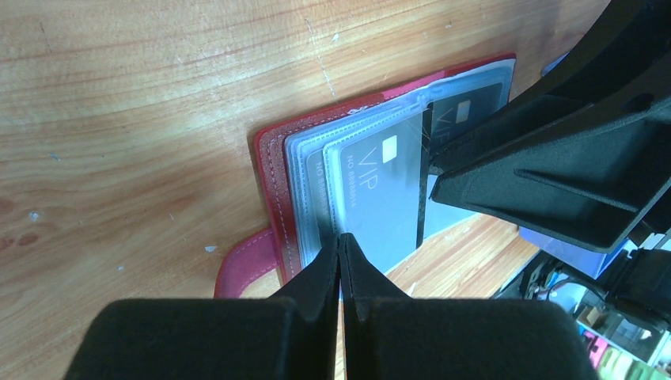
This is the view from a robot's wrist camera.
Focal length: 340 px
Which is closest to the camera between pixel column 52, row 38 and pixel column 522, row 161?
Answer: Pixel column 52, row 38.
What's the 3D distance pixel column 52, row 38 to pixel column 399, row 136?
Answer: 11.9 cm.
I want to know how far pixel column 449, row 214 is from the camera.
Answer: 20.6 cm.
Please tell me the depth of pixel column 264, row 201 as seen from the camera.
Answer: 13.2 cm.
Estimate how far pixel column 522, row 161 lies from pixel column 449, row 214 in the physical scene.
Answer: 7.0 cm.
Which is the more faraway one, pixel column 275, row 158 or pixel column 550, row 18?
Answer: Pixel column 550, row 18.
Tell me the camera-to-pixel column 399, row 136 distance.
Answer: 15.2 cm.
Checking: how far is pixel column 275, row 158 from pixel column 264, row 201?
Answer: 1.9 cm.
